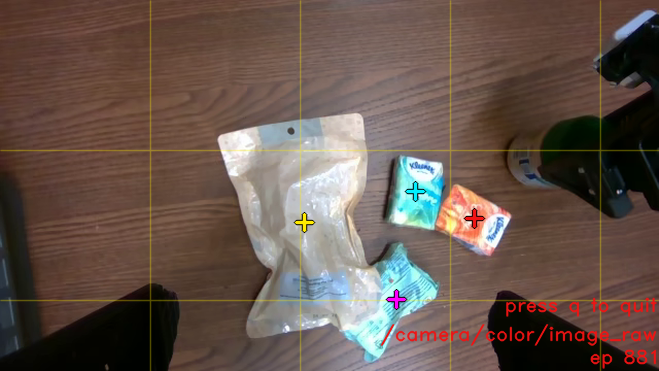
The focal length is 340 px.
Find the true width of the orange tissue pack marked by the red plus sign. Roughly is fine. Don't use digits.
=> seventy-three millimetres
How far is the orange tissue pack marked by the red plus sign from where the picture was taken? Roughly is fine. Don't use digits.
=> three hundred sixty-six millimetres
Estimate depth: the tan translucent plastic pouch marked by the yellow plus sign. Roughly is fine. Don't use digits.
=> three hundred thirty-two millimetres
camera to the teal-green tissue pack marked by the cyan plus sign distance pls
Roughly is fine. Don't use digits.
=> three hundred sixty millimetres
